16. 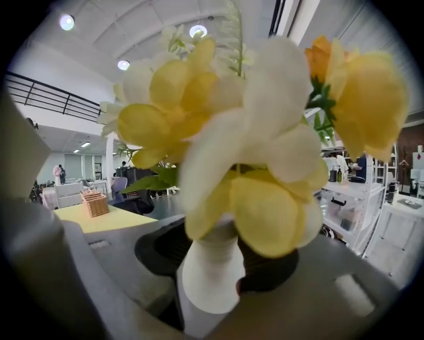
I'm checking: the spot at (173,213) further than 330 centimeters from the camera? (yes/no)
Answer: no
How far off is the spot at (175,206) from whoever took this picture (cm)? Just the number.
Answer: 228.7
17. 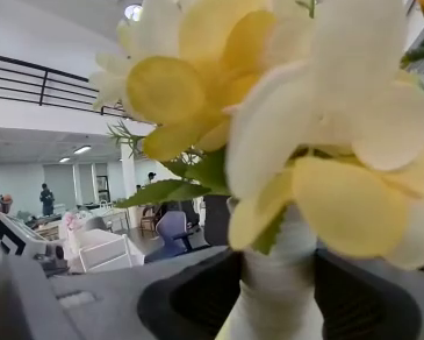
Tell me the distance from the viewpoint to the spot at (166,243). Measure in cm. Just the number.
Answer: 210.0
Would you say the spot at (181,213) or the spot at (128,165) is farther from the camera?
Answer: spot at (128,165)
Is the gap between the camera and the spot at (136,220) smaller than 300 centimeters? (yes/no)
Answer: no
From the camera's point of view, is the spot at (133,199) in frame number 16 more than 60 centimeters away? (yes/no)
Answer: yes
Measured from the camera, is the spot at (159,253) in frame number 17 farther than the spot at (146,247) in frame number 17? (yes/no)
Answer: no
